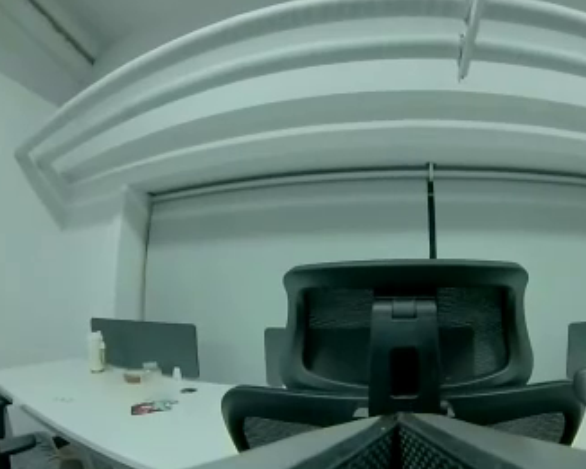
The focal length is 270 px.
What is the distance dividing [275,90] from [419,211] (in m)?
0.88

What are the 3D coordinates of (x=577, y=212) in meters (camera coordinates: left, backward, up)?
(-1.381, -0.888, 0.190)

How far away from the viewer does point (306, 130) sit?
131.5 centimetres

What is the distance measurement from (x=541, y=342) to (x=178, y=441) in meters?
1.47

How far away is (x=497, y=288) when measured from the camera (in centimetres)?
22.8

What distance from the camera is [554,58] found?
635 mm

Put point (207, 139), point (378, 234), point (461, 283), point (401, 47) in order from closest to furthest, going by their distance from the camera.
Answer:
point (461, 283)
point (401, 47)
point (378, 234)
point (207, 139)

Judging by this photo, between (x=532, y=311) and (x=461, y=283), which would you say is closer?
(x=461, y=283)

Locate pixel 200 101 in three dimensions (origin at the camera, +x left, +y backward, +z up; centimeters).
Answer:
(49.3, -141.9, 67.9)

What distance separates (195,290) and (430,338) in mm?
1537

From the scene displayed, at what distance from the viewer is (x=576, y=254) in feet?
2.79

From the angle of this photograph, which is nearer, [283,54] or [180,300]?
[283,54]

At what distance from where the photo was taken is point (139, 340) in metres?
1.22

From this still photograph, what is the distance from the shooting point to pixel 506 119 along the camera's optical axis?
0.97 metres

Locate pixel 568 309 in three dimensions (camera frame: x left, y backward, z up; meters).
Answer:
(-1.272, -0.804, -0.310)

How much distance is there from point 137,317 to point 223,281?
2.153 feet

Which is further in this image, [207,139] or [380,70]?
[207,139]

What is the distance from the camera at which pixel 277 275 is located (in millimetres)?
1371

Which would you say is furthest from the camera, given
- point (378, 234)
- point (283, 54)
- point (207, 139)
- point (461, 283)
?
point (207, 139)

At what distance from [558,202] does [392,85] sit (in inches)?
39.17

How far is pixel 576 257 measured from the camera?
2.775 ft

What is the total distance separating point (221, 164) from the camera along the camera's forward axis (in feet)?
4.78

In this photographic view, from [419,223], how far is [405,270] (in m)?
1.06
